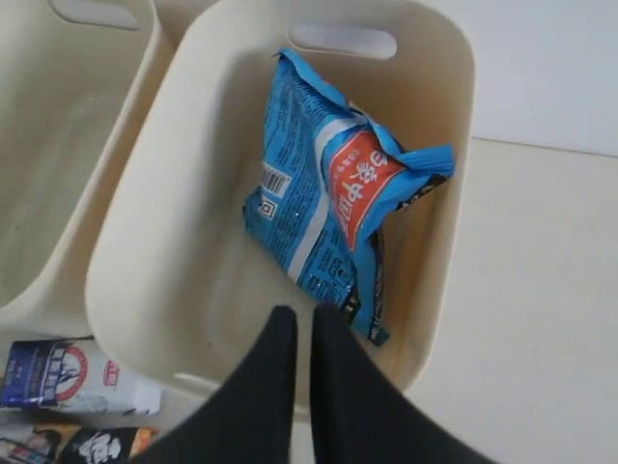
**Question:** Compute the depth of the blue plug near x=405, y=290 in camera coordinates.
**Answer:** not found

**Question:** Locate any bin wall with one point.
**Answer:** x=126, y=261

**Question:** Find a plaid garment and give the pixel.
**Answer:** not in the image

